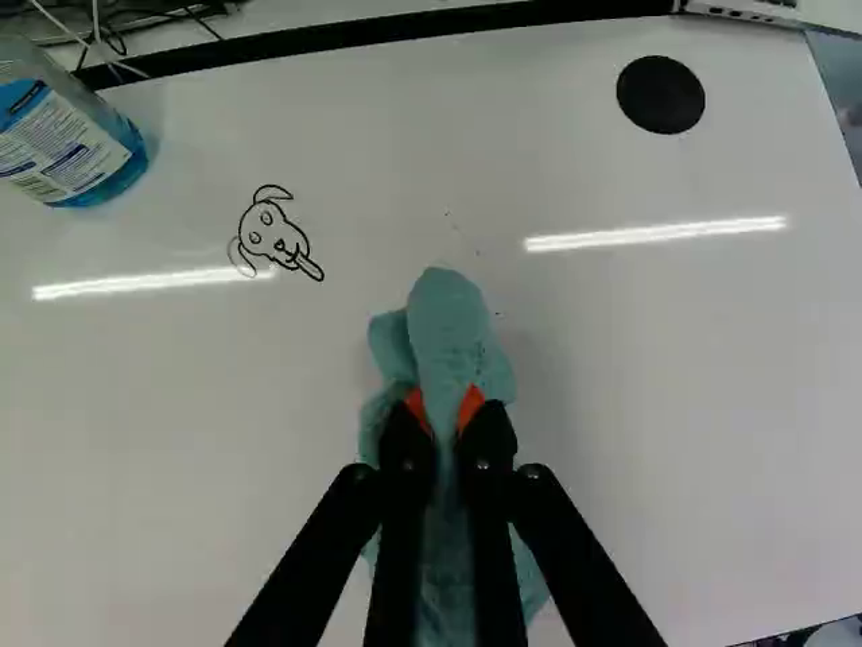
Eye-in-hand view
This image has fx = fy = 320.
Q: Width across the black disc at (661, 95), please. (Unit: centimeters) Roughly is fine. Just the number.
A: 9
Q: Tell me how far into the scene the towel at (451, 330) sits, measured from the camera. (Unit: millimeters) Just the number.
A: 166
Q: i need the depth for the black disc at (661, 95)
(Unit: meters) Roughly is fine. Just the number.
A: 0.32
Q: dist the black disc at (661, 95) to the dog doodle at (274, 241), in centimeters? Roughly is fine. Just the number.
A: 41
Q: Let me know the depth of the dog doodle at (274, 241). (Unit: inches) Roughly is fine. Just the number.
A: 12
